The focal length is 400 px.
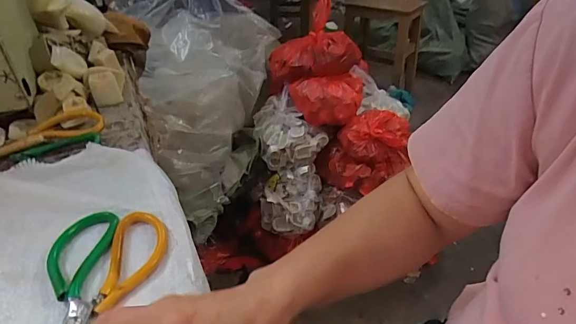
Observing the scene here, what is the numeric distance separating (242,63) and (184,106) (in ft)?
0.90

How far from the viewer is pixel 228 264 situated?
1.22m

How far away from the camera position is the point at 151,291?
0.34 metres

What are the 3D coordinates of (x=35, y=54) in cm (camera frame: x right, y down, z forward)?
(-36.6, -15.5, 57.3)

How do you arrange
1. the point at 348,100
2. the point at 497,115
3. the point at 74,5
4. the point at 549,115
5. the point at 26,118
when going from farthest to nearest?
1. the point at 348,100
2. the point at 74,5
3. the point at 26,118
4. the point at 497,115
5. the point at 549,115

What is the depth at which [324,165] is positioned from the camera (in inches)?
48.35

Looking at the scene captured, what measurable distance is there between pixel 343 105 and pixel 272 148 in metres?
0.24

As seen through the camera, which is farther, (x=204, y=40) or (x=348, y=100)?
(x=348, y=100)

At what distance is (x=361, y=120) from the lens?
1.18 meters

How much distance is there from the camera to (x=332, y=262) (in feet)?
1.01

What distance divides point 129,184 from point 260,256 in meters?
0.90

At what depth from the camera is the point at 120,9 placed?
3.467 ft

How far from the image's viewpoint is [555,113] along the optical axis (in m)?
0.23

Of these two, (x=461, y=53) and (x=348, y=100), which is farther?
(x=461, y=53)

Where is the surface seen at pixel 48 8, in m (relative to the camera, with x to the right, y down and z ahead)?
(-0.378, -0.243, 0.625)

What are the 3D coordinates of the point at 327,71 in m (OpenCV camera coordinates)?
(0.117, -0.270, 1.181)

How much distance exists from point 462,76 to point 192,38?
1.95 meters

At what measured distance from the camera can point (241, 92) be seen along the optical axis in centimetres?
113.0

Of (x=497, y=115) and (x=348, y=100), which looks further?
(x=348, y=100)

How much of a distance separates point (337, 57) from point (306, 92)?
142 millimetres

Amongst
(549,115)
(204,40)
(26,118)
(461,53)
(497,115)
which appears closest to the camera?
(549,115)

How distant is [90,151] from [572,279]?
476 millimetres

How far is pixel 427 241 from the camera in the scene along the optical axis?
349 millimetres
